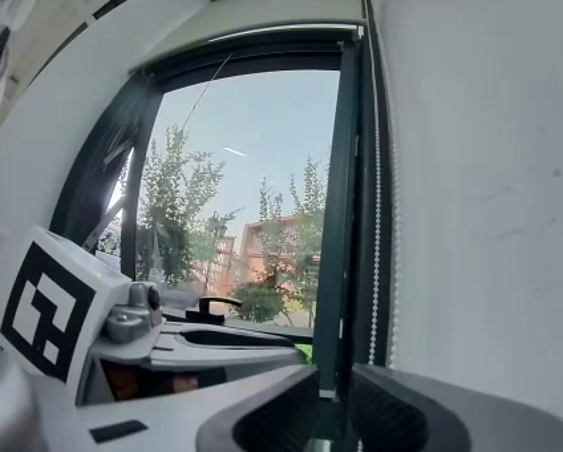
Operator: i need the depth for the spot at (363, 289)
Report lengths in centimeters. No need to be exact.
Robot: 19 cm
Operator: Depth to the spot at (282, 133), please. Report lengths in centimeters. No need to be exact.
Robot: 54 cm
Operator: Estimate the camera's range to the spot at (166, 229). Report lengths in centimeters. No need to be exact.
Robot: 60 cm
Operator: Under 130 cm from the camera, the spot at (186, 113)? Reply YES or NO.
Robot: YES
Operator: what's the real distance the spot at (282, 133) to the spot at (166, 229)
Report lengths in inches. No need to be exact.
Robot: 17 in
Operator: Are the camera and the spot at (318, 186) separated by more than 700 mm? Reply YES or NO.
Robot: NO
